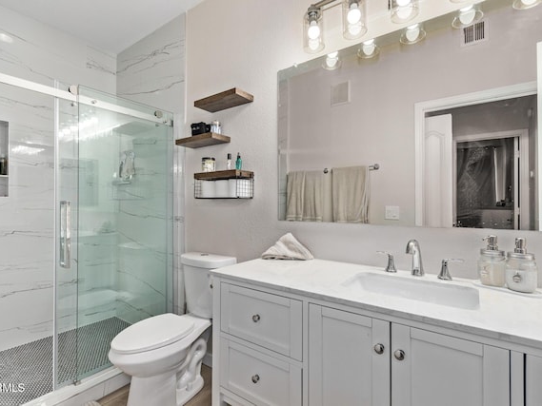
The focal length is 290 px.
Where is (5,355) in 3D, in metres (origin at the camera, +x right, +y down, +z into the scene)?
(-1.96, 1.12, 2.06)

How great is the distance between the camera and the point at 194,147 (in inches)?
85.6

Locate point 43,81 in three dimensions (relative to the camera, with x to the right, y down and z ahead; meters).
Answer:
(-1.92, -1.03, 2.37)

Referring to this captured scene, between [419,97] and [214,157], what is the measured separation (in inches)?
52.0

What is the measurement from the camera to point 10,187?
7.14 feet

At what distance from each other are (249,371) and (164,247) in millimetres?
1309

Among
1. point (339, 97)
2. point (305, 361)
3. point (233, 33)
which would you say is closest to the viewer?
point (305, 361)

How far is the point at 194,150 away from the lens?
2.20 meters

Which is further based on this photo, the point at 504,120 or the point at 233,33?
the point at 233,33

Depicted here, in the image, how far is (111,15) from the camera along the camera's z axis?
2294 mm

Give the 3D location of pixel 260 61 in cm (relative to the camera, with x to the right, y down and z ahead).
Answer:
(-7, -91, 185)

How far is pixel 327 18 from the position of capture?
1.59m

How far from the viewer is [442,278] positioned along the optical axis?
47.4 inches

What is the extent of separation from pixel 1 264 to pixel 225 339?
2.01 meters

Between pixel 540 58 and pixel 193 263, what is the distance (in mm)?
1913

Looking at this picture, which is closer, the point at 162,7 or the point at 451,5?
the point at 451,5

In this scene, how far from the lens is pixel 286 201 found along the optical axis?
174 cm

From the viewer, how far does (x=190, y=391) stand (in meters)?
1.70

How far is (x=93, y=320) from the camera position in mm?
1857

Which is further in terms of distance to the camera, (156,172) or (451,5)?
(156,172)

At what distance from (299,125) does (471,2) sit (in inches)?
35.2

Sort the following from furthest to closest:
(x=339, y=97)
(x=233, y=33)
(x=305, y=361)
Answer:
(x=233, y=33), (x=339, y=97), (x=305, y=361)

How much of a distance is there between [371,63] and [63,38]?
2681mm
